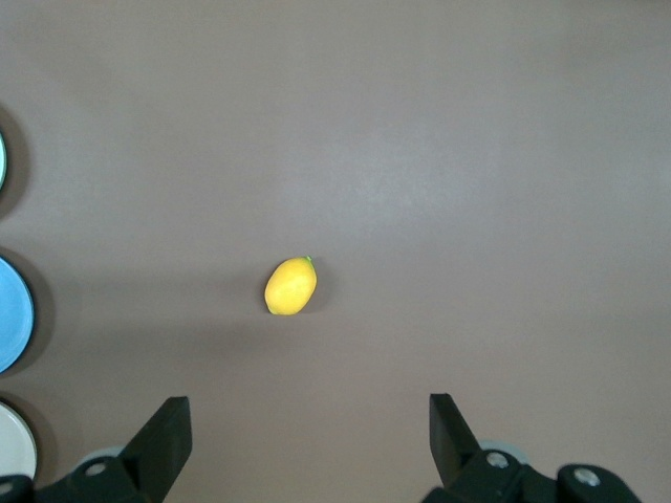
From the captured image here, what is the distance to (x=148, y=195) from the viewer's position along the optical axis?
582mm

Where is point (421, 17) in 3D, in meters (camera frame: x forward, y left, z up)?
(0.583, -0.121, 0.342)

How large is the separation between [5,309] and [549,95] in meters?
0.852

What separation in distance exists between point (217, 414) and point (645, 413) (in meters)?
0.684

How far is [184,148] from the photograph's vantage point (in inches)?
22.81

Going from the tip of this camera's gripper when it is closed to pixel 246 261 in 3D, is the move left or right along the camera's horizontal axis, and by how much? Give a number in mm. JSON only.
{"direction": "left", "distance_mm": 123}

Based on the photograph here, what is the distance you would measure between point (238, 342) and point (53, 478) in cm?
34.5

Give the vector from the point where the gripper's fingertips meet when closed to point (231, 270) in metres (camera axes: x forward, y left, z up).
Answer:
(0.434, 0.147, 0.034)

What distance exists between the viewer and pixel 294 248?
0.600 meters

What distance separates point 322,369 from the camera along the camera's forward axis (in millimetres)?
618

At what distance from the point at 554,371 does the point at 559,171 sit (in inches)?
12.35

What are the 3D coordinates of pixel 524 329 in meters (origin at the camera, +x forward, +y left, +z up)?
(0.630, -0.291, -0.119)

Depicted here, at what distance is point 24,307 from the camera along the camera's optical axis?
1.856 ft

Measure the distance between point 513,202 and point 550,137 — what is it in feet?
0.370

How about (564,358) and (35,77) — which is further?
(564,358)

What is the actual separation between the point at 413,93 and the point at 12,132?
57.2 centimetres

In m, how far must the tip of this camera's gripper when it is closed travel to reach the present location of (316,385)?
0.477

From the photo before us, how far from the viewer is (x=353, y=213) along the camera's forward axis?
23.66 inches

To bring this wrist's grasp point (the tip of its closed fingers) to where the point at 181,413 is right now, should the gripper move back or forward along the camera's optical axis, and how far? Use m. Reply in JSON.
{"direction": "back", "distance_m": 0.024}

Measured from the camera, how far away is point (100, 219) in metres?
0.581

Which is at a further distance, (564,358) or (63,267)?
(564,358)

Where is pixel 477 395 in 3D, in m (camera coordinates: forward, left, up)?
(0.635, -0.219, -0.224)

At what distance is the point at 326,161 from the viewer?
1.944 ft

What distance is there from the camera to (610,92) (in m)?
0.607
